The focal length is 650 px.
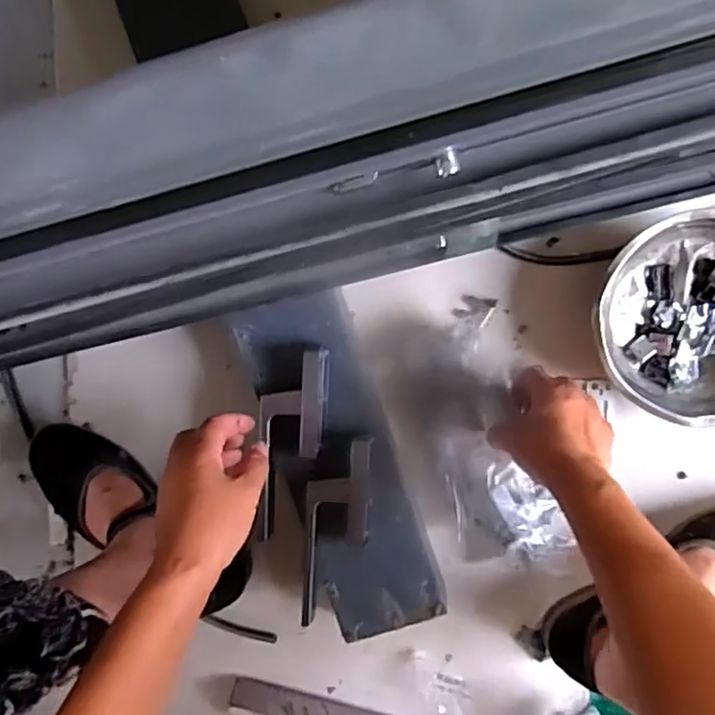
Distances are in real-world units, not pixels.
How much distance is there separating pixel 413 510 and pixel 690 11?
0.461 metres

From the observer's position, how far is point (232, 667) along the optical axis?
0.707 m

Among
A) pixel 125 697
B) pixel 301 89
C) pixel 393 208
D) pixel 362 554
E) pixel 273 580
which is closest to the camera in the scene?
pixel 301 89

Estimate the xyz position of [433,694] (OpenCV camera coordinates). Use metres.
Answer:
(0.075, 0.333, 0.647)

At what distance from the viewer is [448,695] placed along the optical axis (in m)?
0.649

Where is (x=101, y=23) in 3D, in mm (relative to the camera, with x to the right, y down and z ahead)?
(-243, -316, 620)

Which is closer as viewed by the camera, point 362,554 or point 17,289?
point 17,289

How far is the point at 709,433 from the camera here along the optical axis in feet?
2.017

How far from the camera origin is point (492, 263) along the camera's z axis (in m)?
0.624

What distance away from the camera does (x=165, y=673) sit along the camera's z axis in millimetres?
367

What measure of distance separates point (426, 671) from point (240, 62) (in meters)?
0.623

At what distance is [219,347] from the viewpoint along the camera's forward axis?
652mm

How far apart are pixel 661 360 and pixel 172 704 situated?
614 mm

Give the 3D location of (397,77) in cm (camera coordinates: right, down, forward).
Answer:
(1.3, -9.0, 21.1)

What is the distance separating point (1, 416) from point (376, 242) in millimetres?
437

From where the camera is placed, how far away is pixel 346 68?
0.211 metres

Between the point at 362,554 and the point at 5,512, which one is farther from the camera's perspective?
the point at 5,512

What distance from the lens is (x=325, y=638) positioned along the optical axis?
2.209ft

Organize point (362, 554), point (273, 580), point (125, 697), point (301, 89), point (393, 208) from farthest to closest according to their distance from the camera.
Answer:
point (273, 580)
point (362, 554)
point (125, 697)
point (393, 208)
point (301, 89)

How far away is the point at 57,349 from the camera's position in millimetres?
593

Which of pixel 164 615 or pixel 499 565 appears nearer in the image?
pixel 164 615

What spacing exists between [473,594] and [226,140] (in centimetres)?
55.6

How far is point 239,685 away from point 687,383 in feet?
1.736
